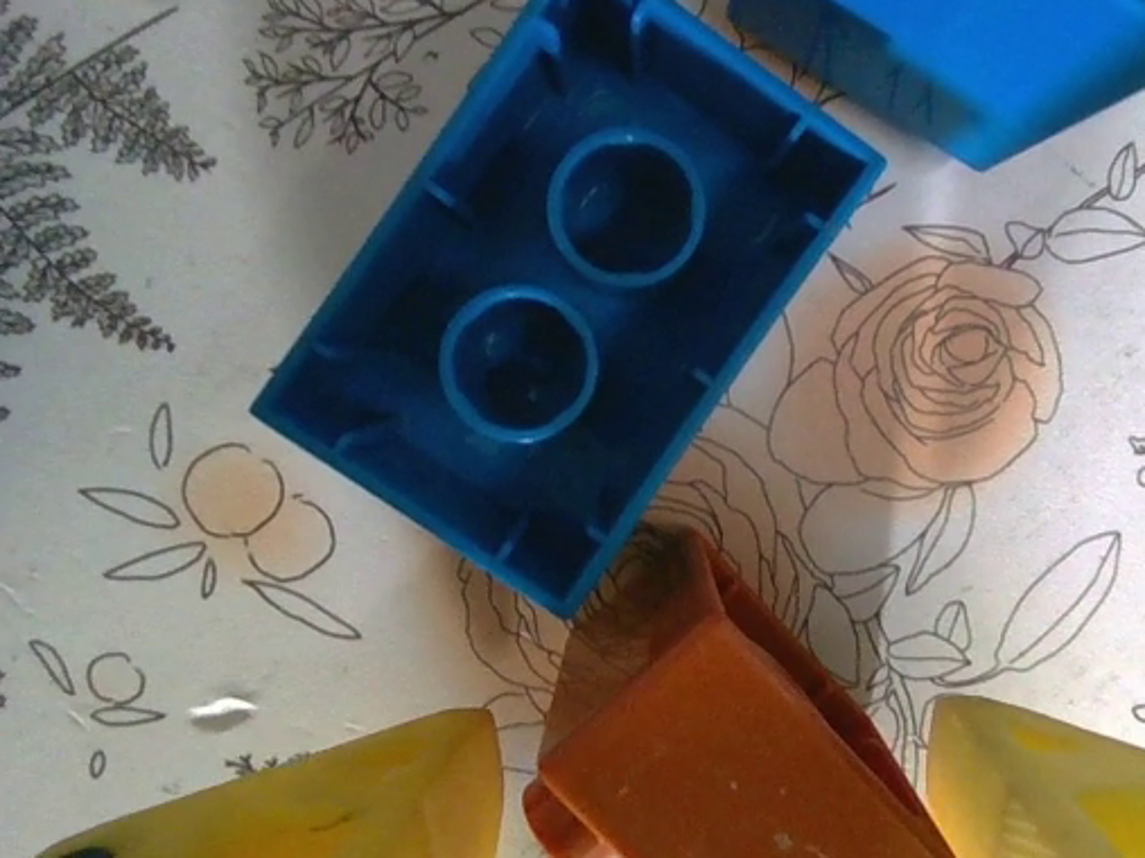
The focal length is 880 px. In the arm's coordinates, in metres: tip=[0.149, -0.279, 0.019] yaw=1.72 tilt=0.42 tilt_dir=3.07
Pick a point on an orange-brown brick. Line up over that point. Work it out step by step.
Orange-brown brick: pixel (748, 764)
Spot straight below the gripper: (715, 747)
Offset right in the picture ≈ 0.000 m
Offset up in the picture ≈ 0.009 m
Picture right, in the arm's axes = (cos(yaw), sin(yaw)) = (cos(1.72), sin(1.72)) = (-0.149, 0.989)
Picture up, in the arm's axes = (-sin(yaw), cos(yaw)) = (-0.989, -0.149)
Move = offset right × picture right + offset up × picture up = 0.000 × (-0.149, 0.989) + 0.009 × (-0.989, -0.149) = (-0.009, -0.001) m
New position = tip + move = (0.149, -0.279) + (-0.009, -0.001) = (0.140, -0.280) m
Distance to move = √((-0.009)² + (-0.001)²) = 0.009 m
Lined up before the move (within 0.02 m)? 0.009 < 0.02, so yes
